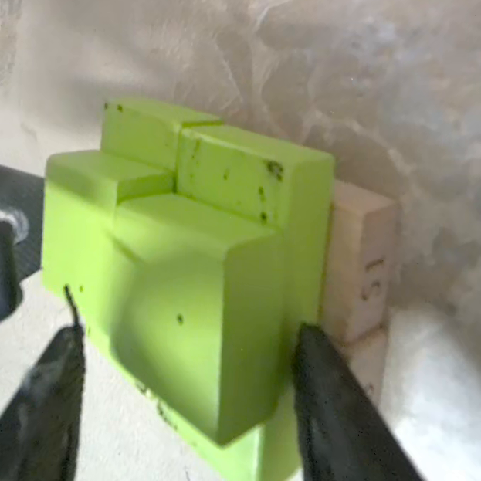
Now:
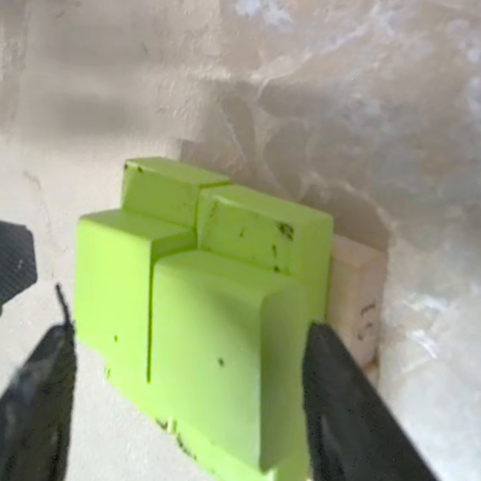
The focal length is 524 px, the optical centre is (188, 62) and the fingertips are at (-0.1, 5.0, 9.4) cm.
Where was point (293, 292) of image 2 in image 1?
[276, 243]
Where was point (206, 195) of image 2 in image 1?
[188, 134]
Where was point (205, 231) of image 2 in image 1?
[186, 174]
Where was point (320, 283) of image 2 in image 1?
[317, 234]
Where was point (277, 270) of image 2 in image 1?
[264, 218]
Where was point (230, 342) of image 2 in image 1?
[191, 297]
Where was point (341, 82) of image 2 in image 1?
[350, 6]
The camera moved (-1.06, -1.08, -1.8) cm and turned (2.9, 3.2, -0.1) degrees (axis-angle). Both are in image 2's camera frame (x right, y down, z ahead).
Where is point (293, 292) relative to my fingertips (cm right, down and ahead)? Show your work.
In image 1: (276, 243)
Lens distortion: small
Without the rotation = (276, 243) rotated by (-2.9, -3.2, 0.1) degrees = (247, 272)
Disparity in x = 247 - 293 = -46 px
Pixels from centre = 247 - 188 = 59 px
Depth = (focal length * move right - pixels from centre * move ahead) / disparity = (524 * (-1.06) - 59 * (-1.8)) / (-46) = (-555.44 - (-106.2)) / (-46) = -449.24 / (-46) = 9.8 cm
Right of the camera ~ 1.9 cm
Down from the camera ~ 4.0 cm
From the fingertips = (right, down, depth) - fingertips = (1.9, 4.0, 9.8) - (-0.1, 5.0, 9.4) = (2.0, -1.0, 0.4) cm
Between the fingers? maybe
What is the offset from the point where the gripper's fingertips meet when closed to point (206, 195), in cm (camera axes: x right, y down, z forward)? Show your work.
In image 1: (188, 134)
Lens distortion: small
Without the rotation = (188, 134) rotated by (-2.9, -3.2, 0.1) degrees = (158, 161)
Disparity in x = 158 - 206 = -48 px
Pixels from centre = 158 - 188 = -30 px
Depth = (focal length * move right - pixels from centre * move ahead) / disparity = (524 * (-1.06) - (-30) * (-1.8)) / (-48) = (-555.44 - 54) / (-48) = -609.44 / (-48) = 12.7 cm
Right of the camera ~ 0.4 cm
Down from the camera ~ 3.0 cm
From the fingertips = (right, down, depth) - fingertips = (0.4, 3.0, 12.7) - (-0.1, 5.0, 9.4) = (0.5, -2.0, 3.3) cm
Between the fingers? no
